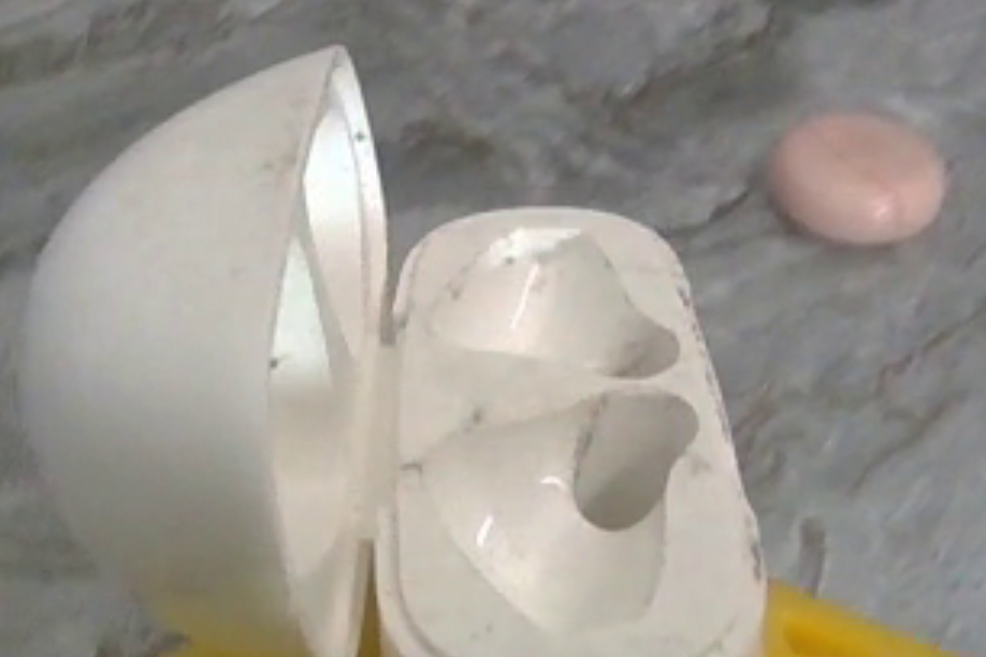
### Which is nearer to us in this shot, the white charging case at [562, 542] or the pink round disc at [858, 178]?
the white charging case

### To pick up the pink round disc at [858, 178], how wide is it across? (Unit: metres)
~0.05 m

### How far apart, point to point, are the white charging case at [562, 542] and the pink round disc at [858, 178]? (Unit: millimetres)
~299 mm

